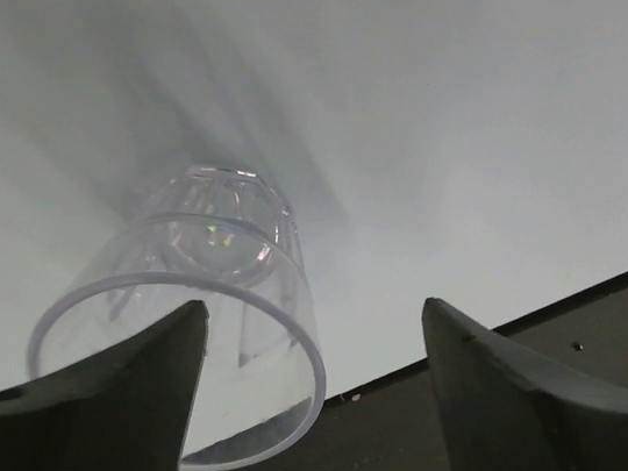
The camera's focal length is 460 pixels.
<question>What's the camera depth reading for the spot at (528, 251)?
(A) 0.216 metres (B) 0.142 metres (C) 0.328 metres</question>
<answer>A</answer>
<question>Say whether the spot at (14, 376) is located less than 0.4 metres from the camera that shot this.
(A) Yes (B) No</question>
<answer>A</answer>
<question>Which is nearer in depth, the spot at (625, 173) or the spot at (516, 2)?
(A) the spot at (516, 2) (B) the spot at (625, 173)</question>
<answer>A</answer>
